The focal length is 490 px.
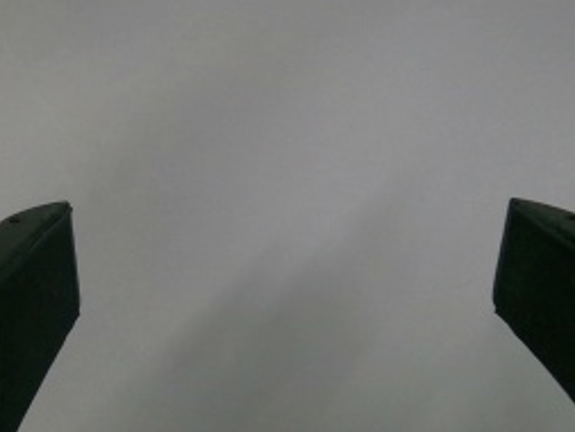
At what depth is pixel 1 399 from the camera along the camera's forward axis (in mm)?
67

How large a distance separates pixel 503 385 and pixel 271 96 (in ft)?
0.367

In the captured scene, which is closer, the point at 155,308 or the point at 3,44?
the point at 155,308

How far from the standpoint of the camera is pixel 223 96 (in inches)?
6.90

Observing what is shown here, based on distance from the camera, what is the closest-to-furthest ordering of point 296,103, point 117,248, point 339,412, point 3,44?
point 339,412 → point 117,248 → point 296,103 → point 3,44

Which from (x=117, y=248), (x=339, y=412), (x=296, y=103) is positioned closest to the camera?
(x=339, y=412)

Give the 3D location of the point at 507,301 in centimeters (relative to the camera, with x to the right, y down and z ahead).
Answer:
(4.1, 1.6, 9.9)

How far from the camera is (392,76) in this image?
175 mm

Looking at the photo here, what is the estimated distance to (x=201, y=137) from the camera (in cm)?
16.8

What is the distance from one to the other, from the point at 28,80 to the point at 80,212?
2.73 inches

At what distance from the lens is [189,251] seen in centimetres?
14.9

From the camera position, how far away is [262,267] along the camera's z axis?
146 millimetres

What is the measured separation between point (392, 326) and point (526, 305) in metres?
0.048

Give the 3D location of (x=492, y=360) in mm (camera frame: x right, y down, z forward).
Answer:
(51, 36, 133)

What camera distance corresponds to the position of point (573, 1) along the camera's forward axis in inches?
7.30

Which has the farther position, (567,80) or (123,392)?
(567,80)

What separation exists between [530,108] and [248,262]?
0.340 ft

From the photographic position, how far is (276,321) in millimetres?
139

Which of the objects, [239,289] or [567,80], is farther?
[567,80]

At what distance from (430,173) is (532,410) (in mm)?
68

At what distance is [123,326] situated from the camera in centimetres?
14.0

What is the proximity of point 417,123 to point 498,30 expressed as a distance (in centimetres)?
5.1

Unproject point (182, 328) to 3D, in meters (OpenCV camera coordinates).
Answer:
(-0.030, 0.032, 0.139)
